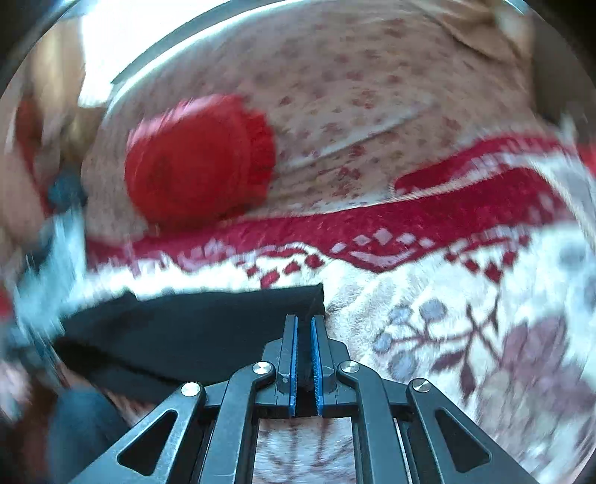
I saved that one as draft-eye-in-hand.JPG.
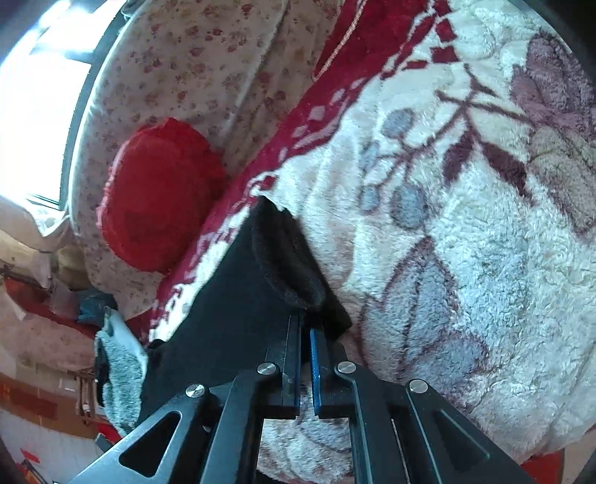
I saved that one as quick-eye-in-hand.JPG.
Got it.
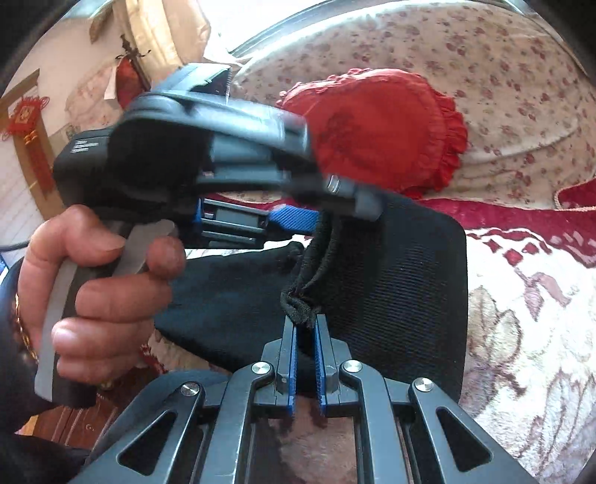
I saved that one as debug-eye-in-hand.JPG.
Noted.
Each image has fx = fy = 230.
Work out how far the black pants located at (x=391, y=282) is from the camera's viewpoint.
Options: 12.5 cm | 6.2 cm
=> 12.5 cm
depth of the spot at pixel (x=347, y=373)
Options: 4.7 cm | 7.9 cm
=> 7.9 cm
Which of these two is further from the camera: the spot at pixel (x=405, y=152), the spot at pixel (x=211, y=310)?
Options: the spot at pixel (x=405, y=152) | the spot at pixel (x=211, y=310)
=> the spot at pixel (x=405, y=152)
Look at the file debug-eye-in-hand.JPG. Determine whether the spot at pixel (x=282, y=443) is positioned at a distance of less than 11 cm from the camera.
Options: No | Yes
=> No
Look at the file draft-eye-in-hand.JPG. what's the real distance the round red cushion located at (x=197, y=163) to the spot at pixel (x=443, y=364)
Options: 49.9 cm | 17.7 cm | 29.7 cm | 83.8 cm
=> 49.9 cm
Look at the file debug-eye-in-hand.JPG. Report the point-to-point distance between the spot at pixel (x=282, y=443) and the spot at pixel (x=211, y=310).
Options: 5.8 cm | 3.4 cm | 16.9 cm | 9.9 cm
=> 16.9 cm
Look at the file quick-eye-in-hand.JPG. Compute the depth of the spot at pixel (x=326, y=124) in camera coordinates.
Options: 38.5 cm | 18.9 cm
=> 18.9 cm
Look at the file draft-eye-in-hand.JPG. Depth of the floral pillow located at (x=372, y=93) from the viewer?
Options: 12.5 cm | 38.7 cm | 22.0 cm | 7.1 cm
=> 38.7 cm
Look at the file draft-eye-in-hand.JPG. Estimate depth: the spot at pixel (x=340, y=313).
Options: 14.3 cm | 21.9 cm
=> 21.9 cm
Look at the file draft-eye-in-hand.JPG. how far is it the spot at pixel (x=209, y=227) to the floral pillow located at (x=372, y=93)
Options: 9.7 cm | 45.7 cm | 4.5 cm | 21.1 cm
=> 45.7 cm
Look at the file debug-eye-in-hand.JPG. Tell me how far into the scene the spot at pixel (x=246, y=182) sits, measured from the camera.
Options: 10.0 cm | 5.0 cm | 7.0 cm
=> 10.0 cm
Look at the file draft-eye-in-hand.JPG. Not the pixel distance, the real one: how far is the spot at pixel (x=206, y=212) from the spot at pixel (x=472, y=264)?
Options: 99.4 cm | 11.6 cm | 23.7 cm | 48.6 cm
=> 48.6 cm
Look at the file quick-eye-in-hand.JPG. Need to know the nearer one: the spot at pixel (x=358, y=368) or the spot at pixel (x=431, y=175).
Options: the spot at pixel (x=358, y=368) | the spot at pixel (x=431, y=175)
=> the spot at pixel (x=358, y=368)
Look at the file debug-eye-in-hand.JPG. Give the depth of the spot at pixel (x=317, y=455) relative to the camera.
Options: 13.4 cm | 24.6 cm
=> 13.4 cm
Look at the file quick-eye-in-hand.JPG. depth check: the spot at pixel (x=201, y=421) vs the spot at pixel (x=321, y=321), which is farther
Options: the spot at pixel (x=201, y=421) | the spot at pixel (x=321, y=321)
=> the spot at pixel (x=321, y=321)
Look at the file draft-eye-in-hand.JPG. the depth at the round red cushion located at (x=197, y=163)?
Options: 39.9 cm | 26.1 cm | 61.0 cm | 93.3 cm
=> 39.9 cm
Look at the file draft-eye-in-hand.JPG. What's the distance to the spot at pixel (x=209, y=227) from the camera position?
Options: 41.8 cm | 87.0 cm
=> 41.8 cm
